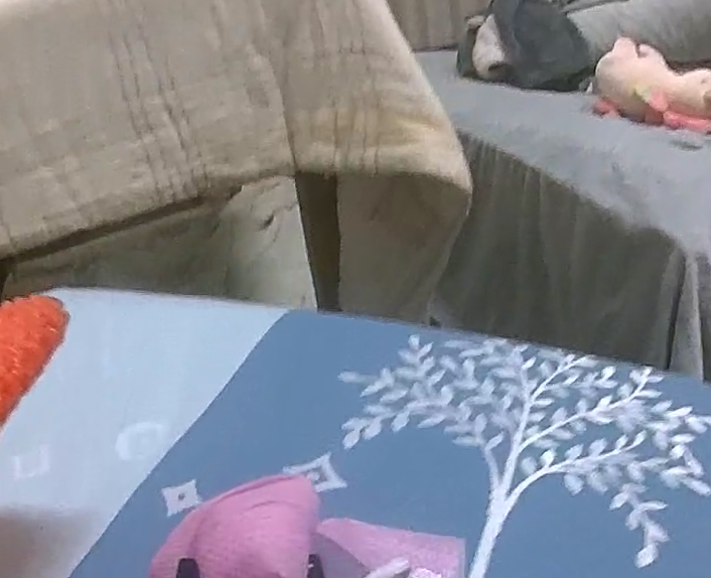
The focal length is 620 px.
Query: Looking at this photo, what's the depth of the beige blanket at (x=127, y=105)?
Result: 22.3 inches.
Query: For this image, determine the depth of pixel (x=311, y=168).
Result: 25.5 inches.
Query: Give the depth of the grey bed at (x=701, y=185) relative to the camera.
Result: 30.2 inches.
